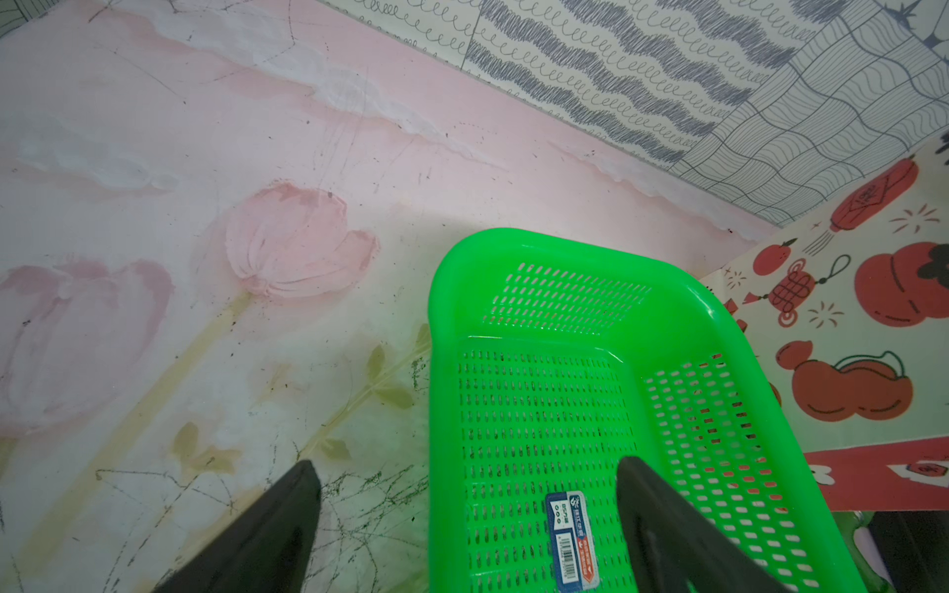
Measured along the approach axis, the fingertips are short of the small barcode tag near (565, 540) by 0.072 m.
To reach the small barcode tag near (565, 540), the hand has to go right.
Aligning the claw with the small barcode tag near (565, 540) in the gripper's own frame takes 0.069 m right and 0.167 m down.
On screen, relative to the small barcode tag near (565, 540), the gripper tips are higher.
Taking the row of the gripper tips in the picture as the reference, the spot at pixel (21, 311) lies above it.
